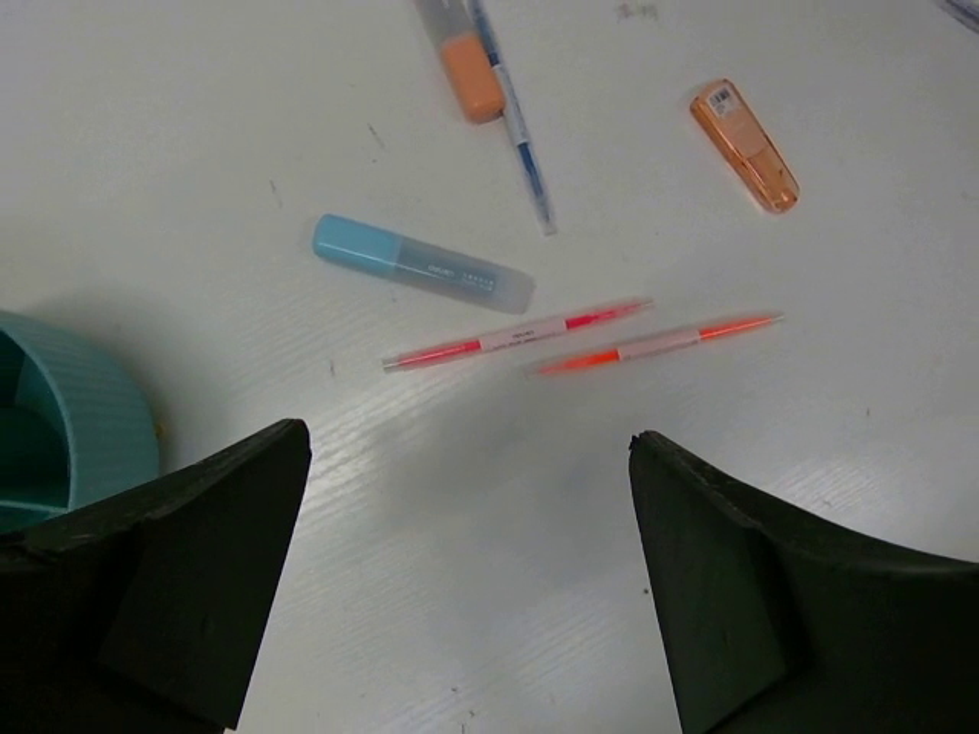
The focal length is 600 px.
Can u tell how long the blue highlighter is 0.119 meters
So how far away from us is the blue highlighter in this picture? 0.315 meters
Is the blue highlighter's width bigger than 0.05 meters? No
If I'm looking through this camera, how far away is the thin blue pen at <511, 113>? 0.340 meters
